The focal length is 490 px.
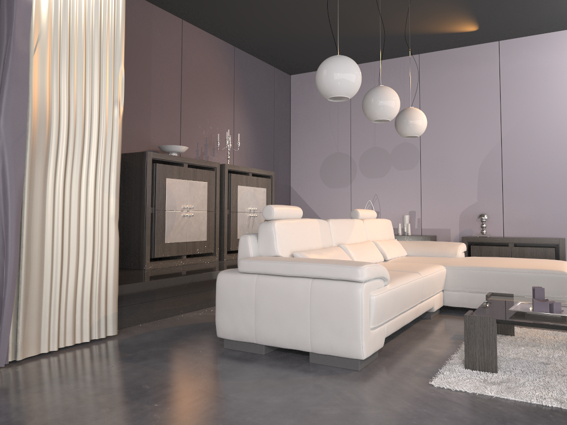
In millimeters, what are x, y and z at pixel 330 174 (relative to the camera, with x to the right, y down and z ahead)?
(689, -202, 7222)

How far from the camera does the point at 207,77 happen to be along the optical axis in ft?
19.3

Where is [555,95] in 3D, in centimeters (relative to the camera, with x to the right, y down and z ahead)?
(322, -110, 581)

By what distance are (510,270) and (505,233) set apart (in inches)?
96.4

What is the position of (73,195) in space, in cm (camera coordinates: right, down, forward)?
(-125, 4, 292)

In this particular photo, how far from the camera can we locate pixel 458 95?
6366 millimetres

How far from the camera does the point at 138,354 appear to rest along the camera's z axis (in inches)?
108

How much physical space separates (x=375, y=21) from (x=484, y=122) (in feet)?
6.32

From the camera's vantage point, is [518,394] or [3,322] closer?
[518,394]

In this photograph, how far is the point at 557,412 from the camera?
1.95m

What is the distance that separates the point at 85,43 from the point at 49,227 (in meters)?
1.15

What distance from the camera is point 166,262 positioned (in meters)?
4.64

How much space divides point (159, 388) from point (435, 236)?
482 centimetres

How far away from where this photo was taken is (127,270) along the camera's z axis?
4.37 metres

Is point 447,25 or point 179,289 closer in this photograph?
point 179,289

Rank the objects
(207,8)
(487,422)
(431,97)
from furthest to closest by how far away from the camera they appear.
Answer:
(431,97) → (207,8) → (487,422)

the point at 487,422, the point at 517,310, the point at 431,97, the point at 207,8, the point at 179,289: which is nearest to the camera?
the point at 487,422

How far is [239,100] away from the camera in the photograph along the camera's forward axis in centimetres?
645

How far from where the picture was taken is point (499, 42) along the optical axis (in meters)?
6.17

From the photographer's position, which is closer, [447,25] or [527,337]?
[527,337]

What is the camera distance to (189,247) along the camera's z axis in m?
4.90

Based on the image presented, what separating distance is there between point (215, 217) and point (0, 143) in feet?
9.91

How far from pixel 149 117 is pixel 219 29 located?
1.52 meters
